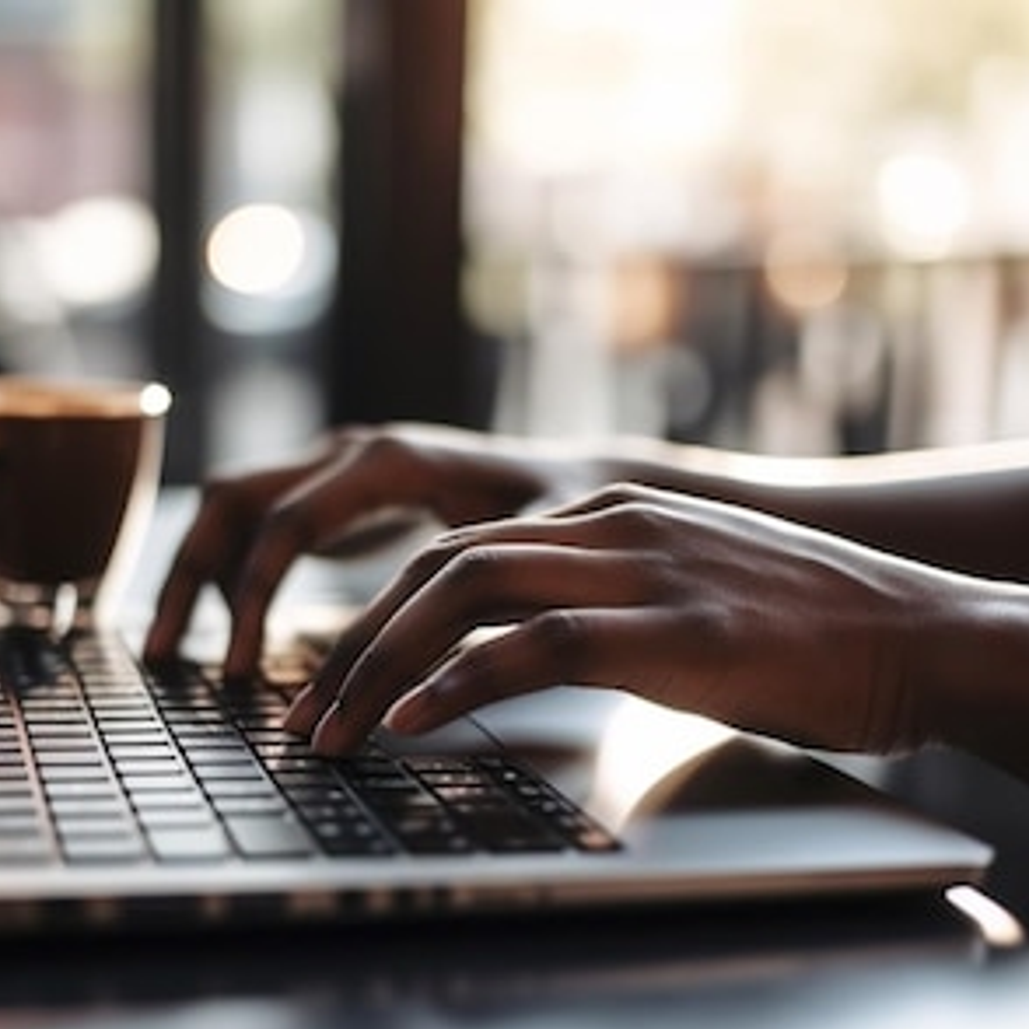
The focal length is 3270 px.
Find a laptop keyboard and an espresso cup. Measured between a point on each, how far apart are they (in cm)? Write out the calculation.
Laptop keyboard: pixel (208, 771), depth ≈ 79.7 cm
Espresso cup: pixel (47, 488), depth ≈ 104.8 cm
Offset in the image plane ≈ 10.6 cm
Depth offset = 104.8 − 79.7 = 25.1 cm
Distance = √(offset in the image plane² + depth offset²) = √(10.6² + 25.1²) = 27.2 cm
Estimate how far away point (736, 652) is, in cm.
81.1
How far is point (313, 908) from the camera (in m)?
0.71
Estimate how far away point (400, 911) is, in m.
0.71
